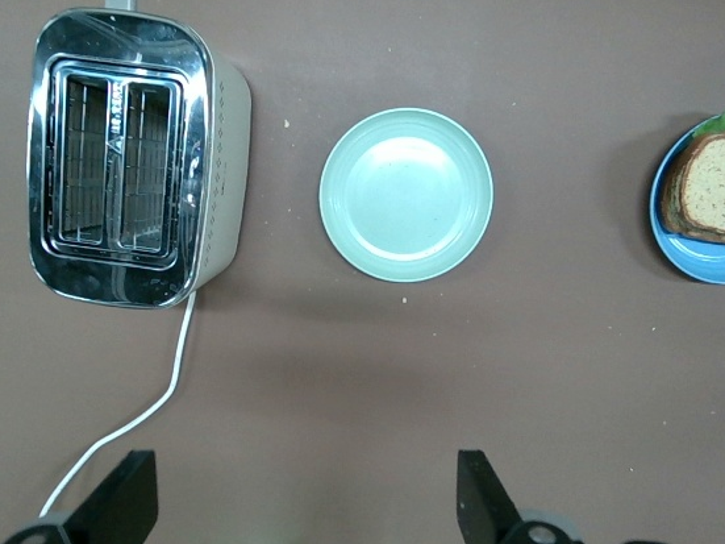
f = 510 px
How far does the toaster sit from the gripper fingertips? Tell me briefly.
Estimated at 14.7 inches.
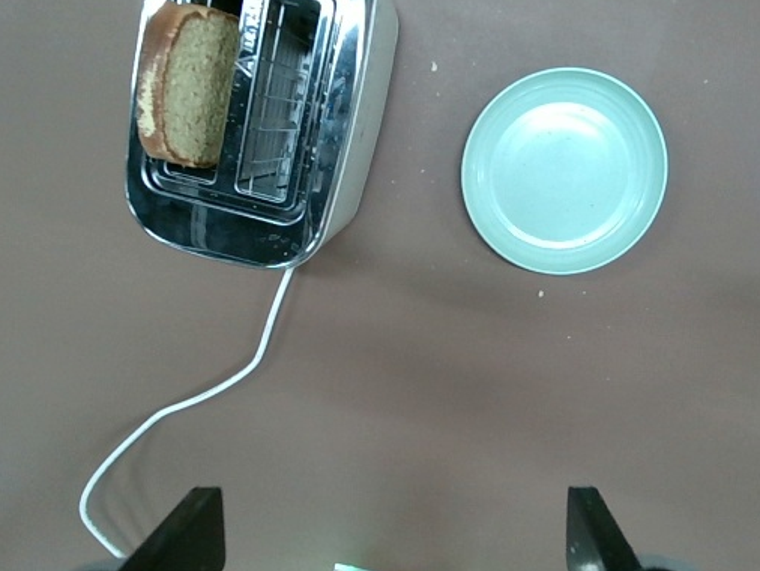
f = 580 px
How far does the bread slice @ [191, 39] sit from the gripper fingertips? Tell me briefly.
Estimated at 12.9 inches.
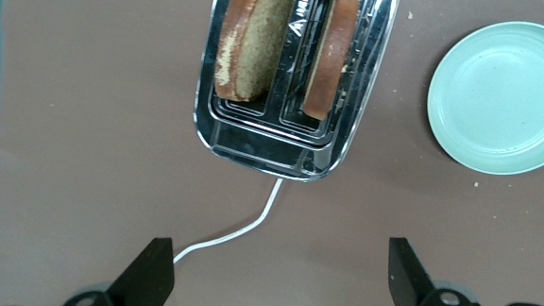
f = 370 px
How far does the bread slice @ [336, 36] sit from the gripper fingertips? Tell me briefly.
Estimated at 6.2 inches.
